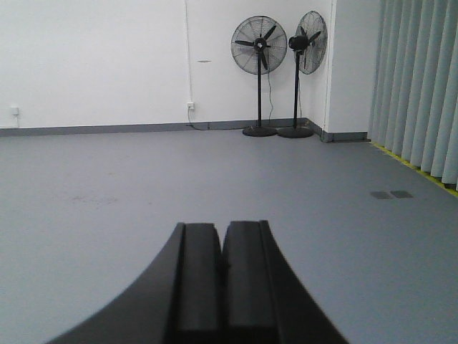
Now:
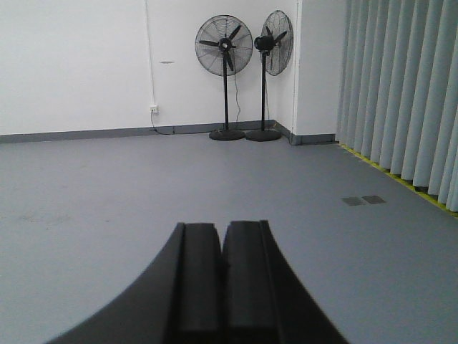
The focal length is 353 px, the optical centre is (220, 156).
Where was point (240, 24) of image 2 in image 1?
[275, 24]
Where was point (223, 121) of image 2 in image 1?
[256, 118]
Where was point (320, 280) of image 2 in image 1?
[343, 262]
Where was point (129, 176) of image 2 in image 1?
[167, 167]
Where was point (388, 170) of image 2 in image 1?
[418, 168]
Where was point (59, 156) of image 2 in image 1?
[104, 148]
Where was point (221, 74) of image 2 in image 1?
[255, 73]
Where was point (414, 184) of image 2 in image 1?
[443, 181]
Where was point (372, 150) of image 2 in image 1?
[403, 148]
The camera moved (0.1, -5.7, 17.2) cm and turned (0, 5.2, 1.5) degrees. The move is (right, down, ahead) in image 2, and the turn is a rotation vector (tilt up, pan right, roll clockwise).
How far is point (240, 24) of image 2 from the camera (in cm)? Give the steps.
Match in image 1: (275, 24)
Lens distortion: small
With the camera's turn undone = (275, 24) rotated by (0, -5.2, -1.5) degrees = (239, 24)
Parallax in x = 239 - 240 = -1 px, too small to triangulate
Depth ~ 385.0 cm
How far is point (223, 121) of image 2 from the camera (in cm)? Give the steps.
Match in image 1: (256, 118)
Lens distortion: small
With the camera's turn undone = (256, 118) rotated by (0, -5.2, -1.5) degrees = (223, 118)
Parallax in y = 118 - 121 = -3 px, too small to triangulate
Depth ~ 420.8 cm
